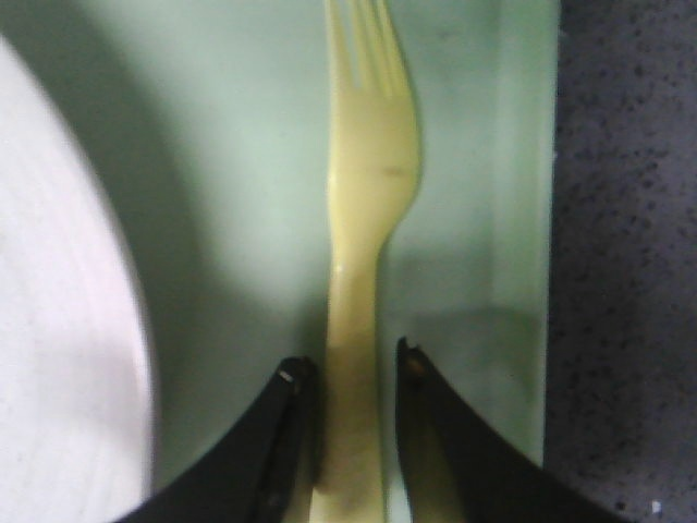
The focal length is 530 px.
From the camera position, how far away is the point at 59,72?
122mm

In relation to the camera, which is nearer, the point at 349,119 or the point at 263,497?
the point at 263,497

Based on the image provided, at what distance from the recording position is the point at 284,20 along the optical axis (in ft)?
0.40

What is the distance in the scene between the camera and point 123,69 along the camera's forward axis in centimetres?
12.2

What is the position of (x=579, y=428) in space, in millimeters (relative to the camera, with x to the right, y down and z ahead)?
(57, 44, 132)

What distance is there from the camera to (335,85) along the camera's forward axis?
0.396 feet

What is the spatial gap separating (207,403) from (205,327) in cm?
1.9

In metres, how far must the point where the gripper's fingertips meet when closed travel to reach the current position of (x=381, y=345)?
0.02

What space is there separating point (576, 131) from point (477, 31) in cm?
3.2

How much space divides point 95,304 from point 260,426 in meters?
0.06

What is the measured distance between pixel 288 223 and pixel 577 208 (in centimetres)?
6.8

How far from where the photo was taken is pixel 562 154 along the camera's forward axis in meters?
0.12

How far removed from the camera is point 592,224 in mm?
127

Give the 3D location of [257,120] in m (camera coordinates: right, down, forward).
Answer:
(-0.020, -0.029, 0.123)

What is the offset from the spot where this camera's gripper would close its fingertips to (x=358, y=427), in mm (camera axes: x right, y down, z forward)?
(0, 10, 9)

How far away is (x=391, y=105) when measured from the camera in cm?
11.8

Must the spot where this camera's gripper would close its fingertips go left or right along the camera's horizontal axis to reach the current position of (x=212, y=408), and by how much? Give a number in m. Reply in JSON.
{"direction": "left", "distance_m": 0.035}

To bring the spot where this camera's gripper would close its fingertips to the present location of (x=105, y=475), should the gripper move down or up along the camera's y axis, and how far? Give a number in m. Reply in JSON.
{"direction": "down", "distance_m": 0.020}

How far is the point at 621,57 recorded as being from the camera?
12.3 centimetres

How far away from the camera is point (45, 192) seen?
0.12 m

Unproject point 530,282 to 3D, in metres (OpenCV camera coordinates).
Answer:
(0.042, 0.008, 0.122)

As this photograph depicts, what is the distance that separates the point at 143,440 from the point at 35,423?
0.128 feet

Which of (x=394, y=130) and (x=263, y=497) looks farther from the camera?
(x=394, y=130)

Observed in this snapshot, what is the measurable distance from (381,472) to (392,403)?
0.02m

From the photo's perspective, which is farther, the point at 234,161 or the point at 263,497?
the point at 234,161
